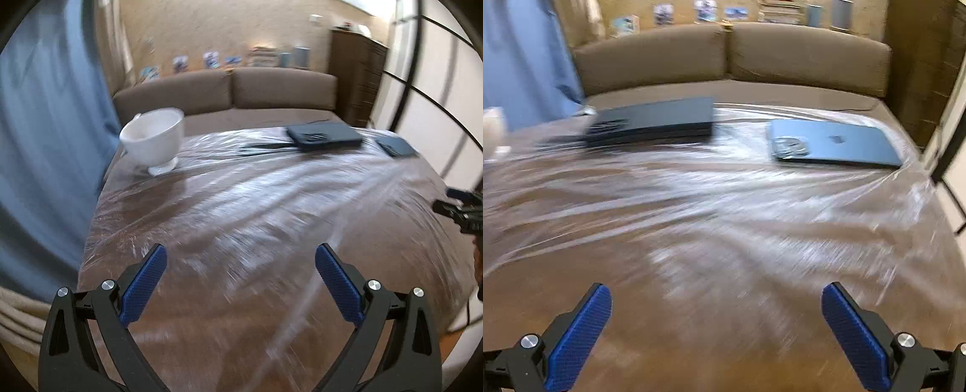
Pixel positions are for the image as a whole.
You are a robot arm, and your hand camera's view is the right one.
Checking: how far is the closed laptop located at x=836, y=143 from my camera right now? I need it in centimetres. Roughly 24.0 cm.
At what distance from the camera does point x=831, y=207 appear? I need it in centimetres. Looks like 19.2 cm.
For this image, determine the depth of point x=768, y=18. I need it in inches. Estimated at 49.3 in.
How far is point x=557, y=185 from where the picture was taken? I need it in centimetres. 22.6 cm, roughly.
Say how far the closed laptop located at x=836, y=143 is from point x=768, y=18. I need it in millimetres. Best guess: 1429 mm.
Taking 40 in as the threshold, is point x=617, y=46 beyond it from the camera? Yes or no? yes
